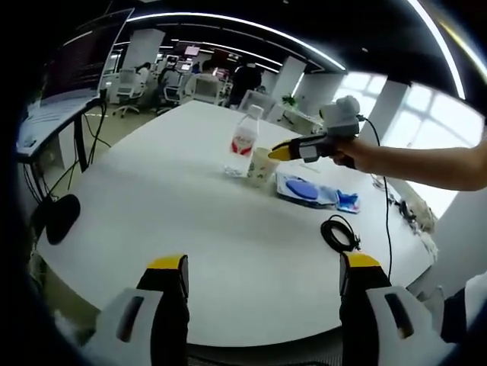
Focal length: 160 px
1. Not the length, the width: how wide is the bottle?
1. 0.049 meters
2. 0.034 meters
1
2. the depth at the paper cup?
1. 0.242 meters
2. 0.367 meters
2
